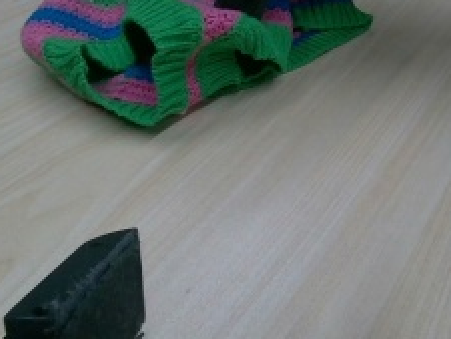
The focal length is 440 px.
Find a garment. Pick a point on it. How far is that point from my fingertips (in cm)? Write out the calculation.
Where the fingertips would meet: pixel (308, 251), depth ≈ 11.2 cm
Garment: pixel (139, 45), depth ≈ 22.7 cm
Forward = object depth - fingertip depth = 22.7 - 11.2 = 11.5 cm
Right of the fingertips ≈ -7.7 cm
Down from the fingertips ≈ -10.1 cm
Total distance = √(forward² + right² + down²) = √(11.5² + (-7.7)² + (-10.1)²) = 17.1 cm
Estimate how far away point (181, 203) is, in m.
0.19
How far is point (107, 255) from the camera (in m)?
0.08
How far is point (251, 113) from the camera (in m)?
0.23
